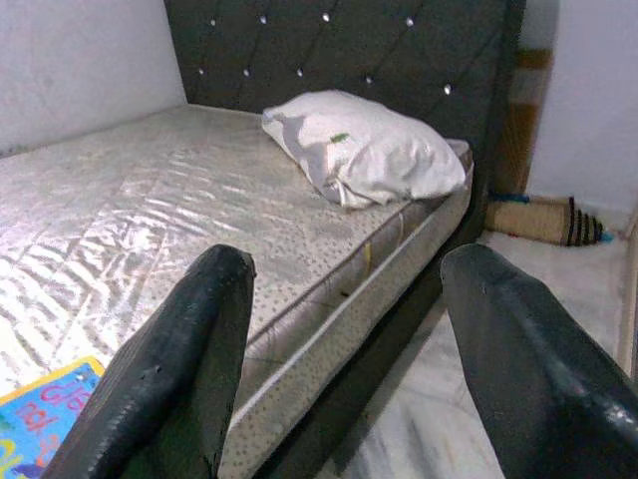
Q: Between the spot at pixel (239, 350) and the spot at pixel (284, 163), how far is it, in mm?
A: 1046 mm
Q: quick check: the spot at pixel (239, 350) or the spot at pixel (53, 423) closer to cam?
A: the spot at pixel (239, 350)
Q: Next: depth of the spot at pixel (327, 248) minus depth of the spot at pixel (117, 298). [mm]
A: 110 mm
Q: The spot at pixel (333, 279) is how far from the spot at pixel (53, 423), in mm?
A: 422 mm
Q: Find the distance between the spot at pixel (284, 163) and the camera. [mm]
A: 1109 mm
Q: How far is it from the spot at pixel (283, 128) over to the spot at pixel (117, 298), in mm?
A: 662 mm
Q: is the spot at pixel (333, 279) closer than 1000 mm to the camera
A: yes
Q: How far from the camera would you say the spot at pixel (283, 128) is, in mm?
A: 1119 mm
